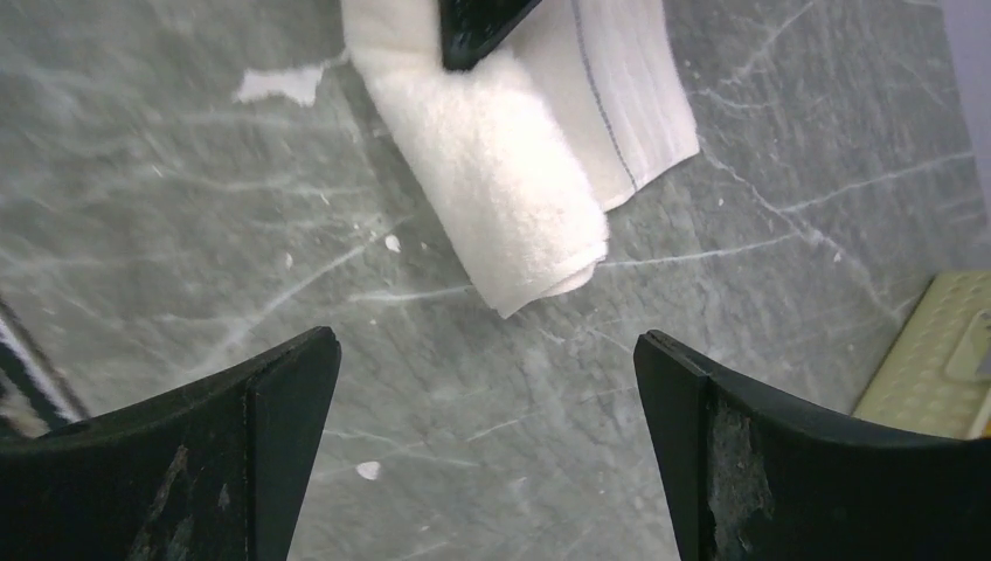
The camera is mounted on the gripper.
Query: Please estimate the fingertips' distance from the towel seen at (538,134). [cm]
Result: 9.5
